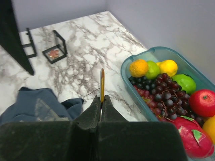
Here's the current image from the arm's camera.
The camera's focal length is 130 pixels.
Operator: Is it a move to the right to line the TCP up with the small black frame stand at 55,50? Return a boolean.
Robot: False
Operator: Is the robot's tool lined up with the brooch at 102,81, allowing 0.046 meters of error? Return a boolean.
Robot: True
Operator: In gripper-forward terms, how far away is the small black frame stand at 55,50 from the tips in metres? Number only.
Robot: 0.340
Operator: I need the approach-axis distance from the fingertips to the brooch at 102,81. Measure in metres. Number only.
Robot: 0.005
